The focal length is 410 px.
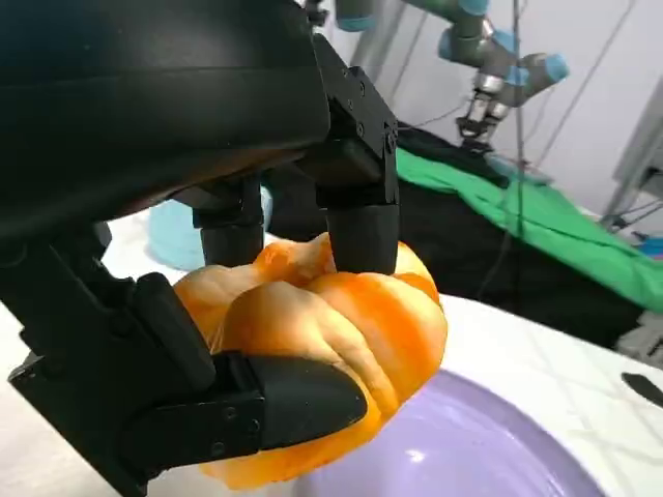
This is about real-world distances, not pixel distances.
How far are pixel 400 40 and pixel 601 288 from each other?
4.816ft

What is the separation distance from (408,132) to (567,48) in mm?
1182

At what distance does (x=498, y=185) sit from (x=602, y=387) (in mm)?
614

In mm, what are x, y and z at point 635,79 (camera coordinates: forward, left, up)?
(1737, -1287, 740)

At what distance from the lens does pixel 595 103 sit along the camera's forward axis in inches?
71.03

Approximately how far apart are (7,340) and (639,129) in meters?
1.652

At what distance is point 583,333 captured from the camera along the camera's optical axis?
2.418 ft

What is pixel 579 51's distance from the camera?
1746mm

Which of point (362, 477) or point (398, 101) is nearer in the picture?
point (362, 477)

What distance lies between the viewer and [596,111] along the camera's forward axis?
1.814m

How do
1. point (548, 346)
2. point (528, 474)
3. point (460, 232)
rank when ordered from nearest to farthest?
1. point (528, 474)
2. point (548, 346)
3. point (460, 232)

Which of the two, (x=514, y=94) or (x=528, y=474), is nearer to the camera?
(x=528, y=474)

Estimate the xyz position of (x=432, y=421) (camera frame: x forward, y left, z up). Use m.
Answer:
(0.283, -0.067, -0.120)

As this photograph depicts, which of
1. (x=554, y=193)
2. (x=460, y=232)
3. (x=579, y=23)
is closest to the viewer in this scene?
(x=460, y=232)

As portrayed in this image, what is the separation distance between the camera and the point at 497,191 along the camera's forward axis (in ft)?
2.840

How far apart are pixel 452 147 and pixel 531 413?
88.5cm

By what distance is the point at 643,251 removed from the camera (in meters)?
1.054

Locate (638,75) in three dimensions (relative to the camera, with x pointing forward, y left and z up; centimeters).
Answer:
(172.8, -129.3, 75.4)

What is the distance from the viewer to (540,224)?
714mm

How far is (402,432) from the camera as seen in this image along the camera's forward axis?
266mm

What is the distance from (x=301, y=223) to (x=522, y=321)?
0.393 metres

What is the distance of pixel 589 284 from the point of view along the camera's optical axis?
2.314ft
